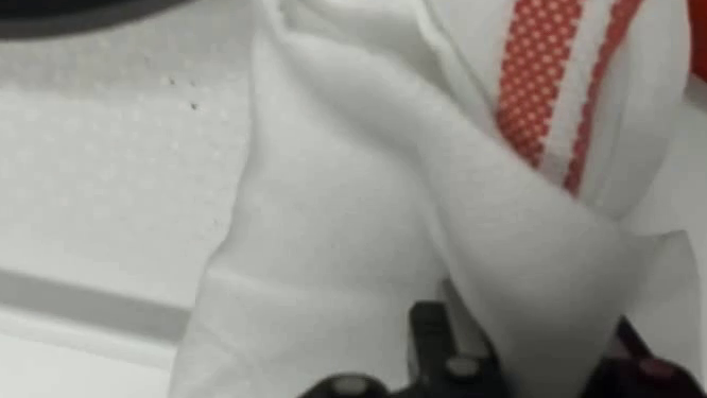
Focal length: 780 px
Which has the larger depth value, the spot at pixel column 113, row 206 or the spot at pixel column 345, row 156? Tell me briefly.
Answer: It's the spot at pixel column 113, row 206.
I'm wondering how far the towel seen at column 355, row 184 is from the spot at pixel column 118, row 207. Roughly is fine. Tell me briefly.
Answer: Approximately 8 in.
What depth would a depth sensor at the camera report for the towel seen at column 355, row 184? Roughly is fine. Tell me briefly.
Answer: 6 in or so.
